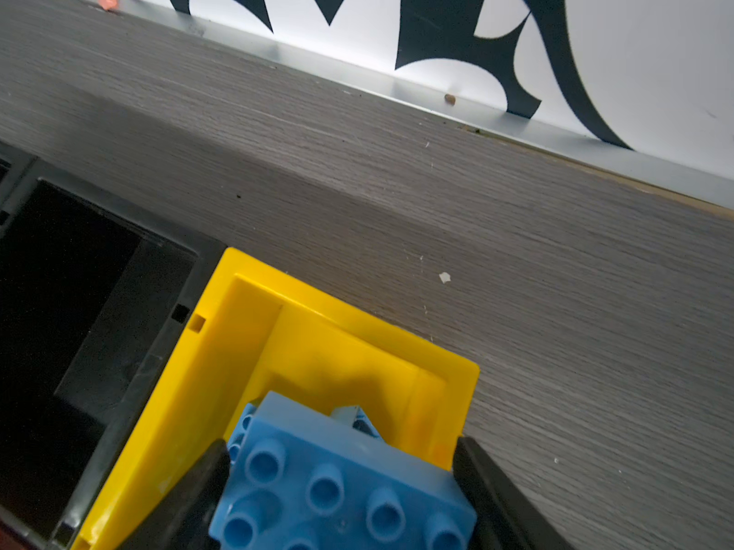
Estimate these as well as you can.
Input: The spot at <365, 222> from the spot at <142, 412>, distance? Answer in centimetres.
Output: 17
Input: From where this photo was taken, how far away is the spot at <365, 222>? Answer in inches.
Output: 9
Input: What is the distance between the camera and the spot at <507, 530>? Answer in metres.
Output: 0.07
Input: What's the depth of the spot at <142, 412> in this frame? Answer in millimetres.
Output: 123
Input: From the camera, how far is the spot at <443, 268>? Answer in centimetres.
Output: 22
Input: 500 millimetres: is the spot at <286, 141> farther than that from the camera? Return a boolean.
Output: false
